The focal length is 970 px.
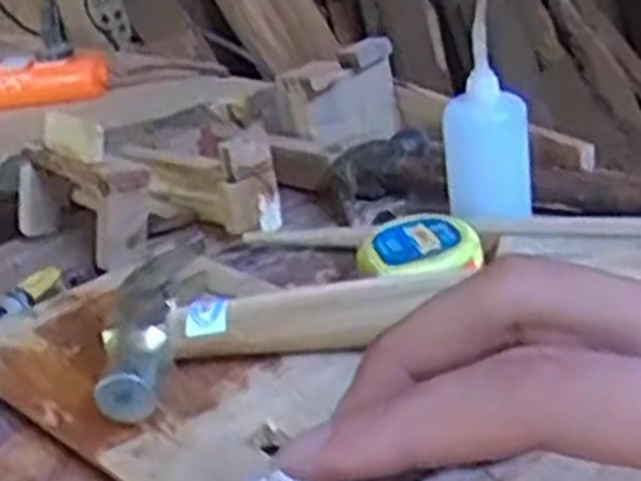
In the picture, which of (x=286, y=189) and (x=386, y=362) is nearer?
(x=386, y=362)

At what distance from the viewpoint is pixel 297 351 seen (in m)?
0.456

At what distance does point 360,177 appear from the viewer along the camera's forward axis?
26.78 inches

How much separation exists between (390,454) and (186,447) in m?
0.247

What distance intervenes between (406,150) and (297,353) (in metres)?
0.280

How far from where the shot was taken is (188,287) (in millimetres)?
540

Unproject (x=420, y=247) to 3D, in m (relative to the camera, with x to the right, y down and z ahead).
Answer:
(0.054, 0.004, 0.518)

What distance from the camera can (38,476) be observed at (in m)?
0.437

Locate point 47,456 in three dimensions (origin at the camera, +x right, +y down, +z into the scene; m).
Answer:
(-0.125, 0.099, 0.448)

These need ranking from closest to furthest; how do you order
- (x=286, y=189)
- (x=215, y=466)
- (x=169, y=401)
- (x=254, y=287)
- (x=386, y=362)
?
(x=386, y=362)
(x=215, y=466)
(x=169, y=401)
(x=254, y=287)
(x=286, y=189)

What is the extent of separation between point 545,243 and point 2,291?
0.334m

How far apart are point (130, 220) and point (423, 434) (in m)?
0.489

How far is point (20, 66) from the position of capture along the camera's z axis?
0.963 meters

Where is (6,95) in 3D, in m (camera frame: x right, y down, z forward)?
(-0.306, -0.141, 0.959)

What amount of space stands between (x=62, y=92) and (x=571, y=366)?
85.8 centimetres

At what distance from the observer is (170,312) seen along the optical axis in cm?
46.6

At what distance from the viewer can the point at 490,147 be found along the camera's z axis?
0.586m

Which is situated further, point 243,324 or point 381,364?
point 243,324

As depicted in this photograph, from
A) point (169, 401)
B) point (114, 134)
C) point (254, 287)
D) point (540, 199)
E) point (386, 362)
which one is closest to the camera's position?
point (386, 362)

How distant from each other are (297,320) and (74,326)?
13.5 cm

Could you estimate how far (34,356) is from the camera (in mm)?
505

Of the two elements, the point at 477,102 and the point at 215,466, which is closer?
the point at 215,466

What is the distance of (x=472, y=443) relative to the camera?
177mm
